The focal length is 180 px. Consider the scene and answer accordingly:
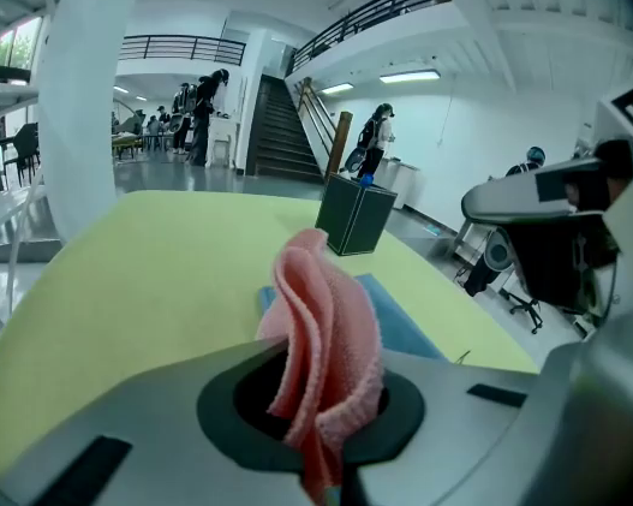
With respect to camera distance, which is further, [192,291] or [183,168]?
[183,168]

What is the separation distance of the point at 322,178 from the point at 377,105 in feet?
7.330

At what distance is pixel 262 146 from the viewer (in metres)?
2.699

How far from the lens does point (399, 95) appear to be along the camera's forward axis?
8.933 ft

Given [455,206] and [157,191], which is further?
[455,206]

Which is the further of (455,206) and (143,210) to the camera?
(455,206)

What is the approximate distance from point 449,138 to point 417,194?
1071mm

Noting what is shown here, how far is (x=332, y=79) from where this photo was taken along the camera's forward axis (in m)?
3.345

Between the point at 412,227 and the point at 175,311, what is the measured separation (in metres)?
2.440

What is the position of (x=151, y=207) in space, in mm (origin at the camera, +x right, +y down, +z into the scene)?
(-312, -84, 262)

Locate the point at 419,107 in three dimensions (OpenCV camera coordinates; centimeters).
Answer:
(191.6, -257.7, 249.1)

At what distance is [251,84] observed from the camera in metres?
1.682

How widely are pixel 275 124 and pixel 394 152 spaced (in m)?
2.440

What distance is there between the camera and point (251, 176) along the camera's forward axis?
93.31 inches

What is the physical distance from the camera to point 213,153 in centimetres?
238.7

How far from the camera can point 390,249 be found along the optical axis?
367 millimetres

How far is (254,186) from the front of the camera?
195.1cm
